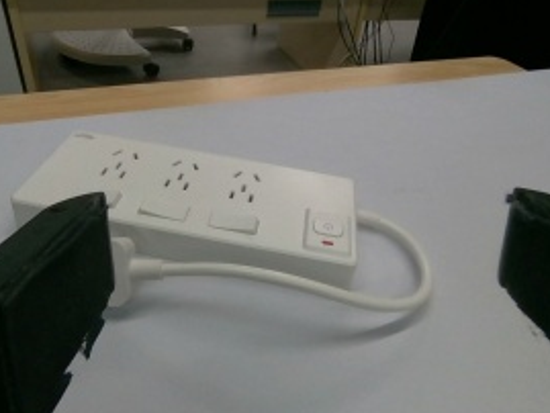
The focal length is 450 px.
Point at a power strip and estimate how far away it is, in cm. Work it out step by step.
Location: (205, 207)
Opposite edges: (28, 178), (354, 236)
Apparent size = √((354 − 28)² + (236 − 178)²) = 331 px
Actual size ≈ 21.2 cm
Distance = focal length × actual size ÷ apparent size = 450 × 21.2 ÷ 331 = 28.8 cm
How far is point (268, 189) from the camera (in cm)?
30.5
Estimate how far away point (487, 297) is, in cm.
28.1
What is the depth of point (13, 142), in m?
0.354
